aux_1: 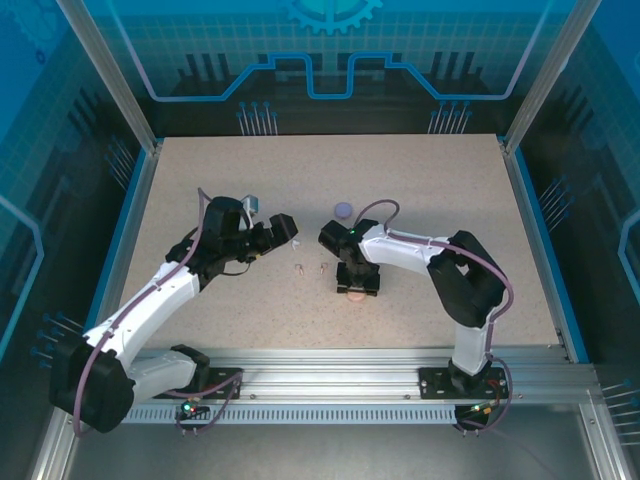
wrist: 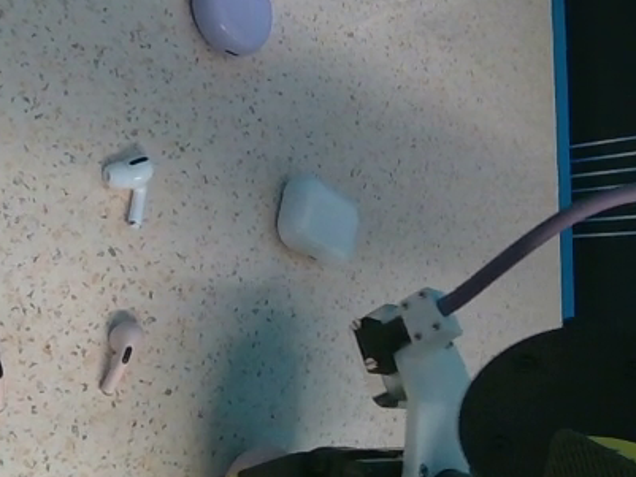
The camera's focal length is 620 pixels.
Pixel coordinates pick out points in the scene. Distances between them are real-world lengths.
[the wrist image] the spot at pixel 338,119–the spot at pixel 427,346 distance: 196 millimeters.
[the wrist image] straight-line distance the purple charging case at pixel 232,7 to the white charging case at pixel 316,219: 124 millimeters.
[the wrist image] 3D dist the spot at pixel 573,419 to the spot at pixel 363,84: 322 millimeters.
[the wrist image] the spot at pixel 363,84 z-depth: 440 millimeters.
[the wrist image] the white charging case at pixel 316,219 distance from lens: 357 millimeters.
